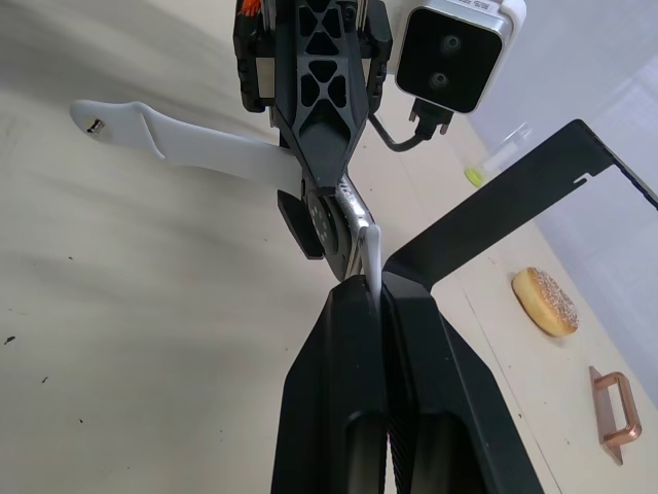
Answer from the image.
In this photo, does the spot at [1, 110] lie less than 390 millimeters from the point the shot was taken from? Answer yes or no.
Yes.
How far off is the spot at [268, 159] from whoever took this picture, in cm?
12.5 centimeters.
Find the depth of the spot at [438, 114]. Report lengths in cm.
20.1 centimeters.
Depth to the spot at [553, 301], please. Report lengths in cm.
46.1 centimeters.
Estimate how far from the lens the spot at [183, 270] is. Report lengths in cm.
21.0 centimeters.
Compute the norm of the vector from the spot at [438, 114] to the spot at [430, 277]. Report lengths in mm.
154 millimeters.
